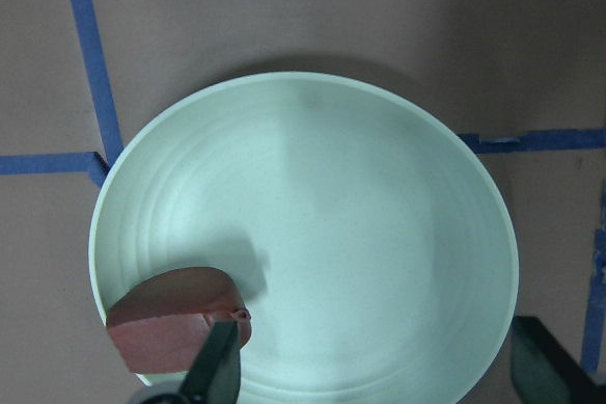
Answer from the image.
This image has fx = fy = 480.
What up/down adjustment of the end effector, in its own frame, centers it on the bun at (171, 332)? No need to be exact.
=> Shift 1 in down.
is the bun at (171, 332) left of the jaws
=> yep
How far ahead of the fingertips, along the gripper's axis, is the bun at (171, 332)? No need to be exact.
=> 2 in more.
